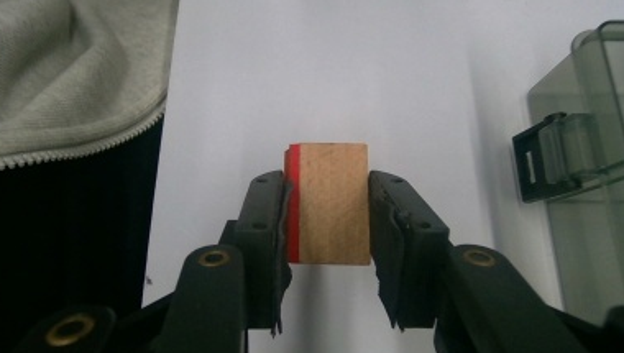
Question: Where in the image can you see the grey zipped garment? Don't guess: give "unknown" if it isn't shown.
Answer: <55, 71>

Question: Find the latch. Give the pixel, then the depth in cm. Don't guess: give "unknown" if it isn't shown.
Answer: <555, 156>, 12.3 centimetres

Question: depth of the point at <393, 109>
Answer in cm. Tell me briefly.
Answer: Along the camera's viewing axis, the point at <393, 109> is 15.5 centimetres out.

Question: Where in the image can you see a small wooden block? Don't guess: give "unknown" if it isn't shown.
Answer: <327, 204>

